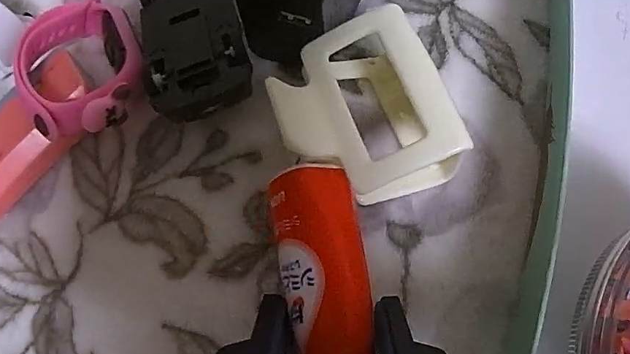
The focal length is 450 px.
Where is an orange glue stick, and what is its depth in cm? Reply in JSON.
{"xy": [317, 238], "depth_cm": 11.2}
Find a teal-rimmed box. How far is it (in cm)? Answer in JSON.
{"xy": [559, 113], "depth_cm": 11.7}
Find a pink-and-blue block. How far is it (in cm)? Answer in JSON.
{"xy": [3, 157], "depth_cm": 12.9}
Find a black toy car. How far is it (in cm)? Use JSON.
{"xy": [190, 44], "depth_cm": 13.0}
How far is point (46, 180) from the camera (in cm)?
14.7
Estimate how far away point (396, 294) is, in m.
0.127
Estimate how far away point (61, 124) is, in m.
0.126
